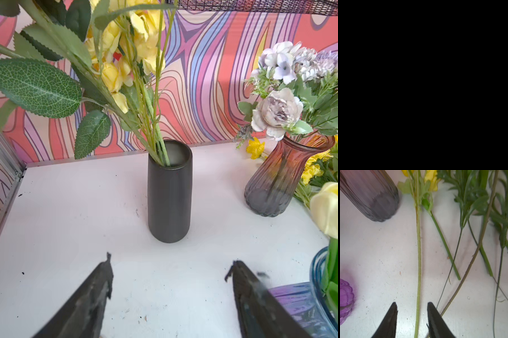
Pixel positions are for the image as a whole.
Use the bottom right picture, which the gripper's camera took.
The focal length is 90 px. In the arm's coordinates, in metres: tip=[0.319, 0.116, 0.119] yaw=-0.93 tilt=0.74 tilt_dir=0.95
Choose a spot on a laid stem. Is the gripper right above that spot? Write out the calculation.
Laid stem: pixel (418, 251)
Spot straight below the gripper: (426, 292)
Offset right in the image ≈ -0.011 m
Offset up in the image ≈ 0.078 m
Image right, in the arm's axes = (cos(yaw), sin(yaw)) = (cos(-0.93), sin(-0.93)) = (0.598, -0.802)
Image up, in the arm's axes = (-sin(yaw), cos(yaw)) = (0.802, 0.598)
Move = offset right × image right + offset up × image up = -0.011 × (0.598, -0.802) + 0.078 × (0.802, 0.598) = (0.056, 0.055) m
Target = tip + move = (0.319, 0.116) + (0.056, 0.055) = (0.375, 0.171) m
Length of the move = √(0.056² + 0.055²) = 0.078 m
Lined up (within 0.02 m)? 0.078 ≥ 0.02, so no
